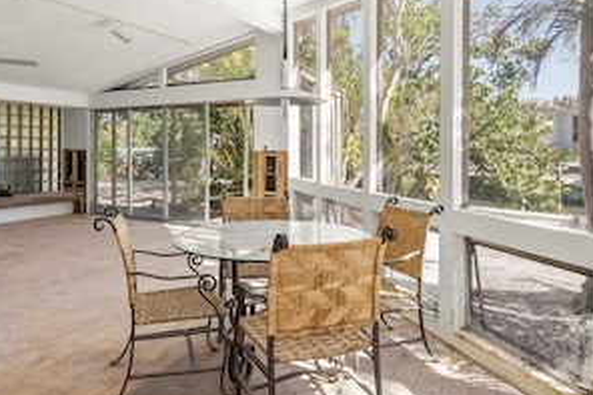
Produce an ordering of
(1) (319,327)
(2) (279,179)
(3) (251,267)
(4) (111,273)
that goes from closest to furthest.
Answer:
(1) (319,327) → (3) (251,267) → (4) (111,273) → (2) (279,179)

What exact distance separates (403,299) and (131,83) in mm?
6607

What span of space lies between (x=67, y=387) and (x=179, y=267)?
2.43 meters

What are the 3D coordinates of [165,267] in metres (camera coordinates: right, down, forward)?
(-1.33, 0.66, 5.08)

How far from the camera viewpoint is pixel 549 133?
2928 millimetres

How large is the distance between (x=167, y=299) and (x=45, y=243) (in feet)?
14.1

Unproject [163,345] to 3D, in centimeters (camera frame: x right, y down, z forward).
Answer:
(-85, 90, 327)

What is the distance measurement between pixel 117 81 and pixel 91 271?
409 cm

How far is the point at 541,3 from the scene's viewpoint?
2.90m

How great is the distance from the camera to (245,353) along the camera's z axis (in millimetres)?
2701

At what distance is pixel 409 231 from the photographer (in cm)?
332

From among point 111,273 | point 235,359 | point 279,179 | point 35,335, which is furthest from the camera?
point 279,179

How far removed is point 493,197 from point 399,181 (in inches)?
37.6

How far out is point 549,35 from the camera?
9.40 ft

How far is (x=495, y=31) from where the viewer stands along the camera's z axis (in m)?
3.16

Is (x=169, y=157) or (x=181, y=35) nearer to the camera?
(x=181, y=35)

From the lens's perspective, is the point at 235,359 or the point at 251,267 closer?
the point at 235,359

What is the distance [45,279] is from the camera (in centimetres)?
464

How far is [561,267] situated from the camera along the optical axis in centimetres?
285

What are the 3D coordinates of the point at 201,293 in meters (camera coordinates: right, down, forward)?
(-0.51, 0.48, 2.70)

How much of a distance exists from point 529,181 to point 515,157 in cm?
17

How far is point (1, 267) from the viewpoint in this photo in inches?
199

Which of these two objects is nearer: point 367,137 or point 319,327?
point 319,327
